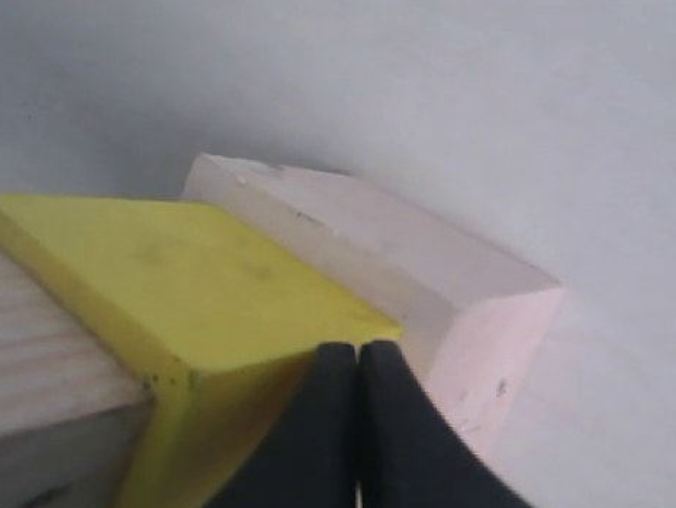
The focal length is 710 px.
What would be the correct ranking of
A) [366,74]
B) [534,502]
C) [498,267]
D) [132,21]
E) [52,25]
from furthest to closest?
[52,25] → [132,21] → [366,74] → [534,502] → [498,267]

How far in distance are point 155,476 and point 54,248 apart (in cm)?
4.0

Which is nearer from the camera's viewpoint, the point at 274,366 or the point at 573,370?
the point at 274,366

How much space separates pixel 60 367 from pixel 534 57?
170mm

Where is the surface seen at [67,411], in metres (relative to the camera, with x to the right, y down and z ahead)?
(-0.035, 0.020, 0.094)

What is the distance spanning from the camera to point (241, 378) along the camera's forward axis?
0.11 m

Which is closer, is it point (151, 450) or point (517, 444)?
point (151, 450)

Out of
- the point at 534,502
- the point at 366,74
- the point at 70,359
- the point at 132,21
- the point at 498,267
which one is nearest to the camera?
the point at 70,359

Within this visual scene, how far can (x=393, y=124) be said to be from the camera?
24.4 cm

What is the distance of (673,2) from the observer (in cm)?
19.5

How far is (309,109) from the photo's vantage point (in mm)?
264

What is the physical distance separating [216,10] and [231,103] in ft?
0.13

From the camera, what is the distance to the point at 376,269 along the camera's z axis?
0.508 ft

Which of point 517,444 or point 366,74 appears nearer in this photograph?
point 517,444

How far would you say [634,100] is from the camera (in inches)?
7.90

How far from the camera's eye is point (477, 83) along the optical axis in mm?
227

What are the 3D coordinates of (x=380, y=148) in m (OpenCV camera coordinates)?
(0.015, -0.037, 0.246)

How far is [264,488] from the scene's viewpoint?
0.08m

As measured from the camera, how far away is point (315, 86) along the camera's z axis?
262 millimetres

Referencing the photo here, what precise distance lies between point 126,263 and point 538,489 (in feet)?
0.49

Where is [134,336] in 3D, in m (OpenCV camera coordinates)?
(-0.030, 0.012, 0.107)

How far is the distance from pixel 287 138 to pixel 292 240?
11.2cm
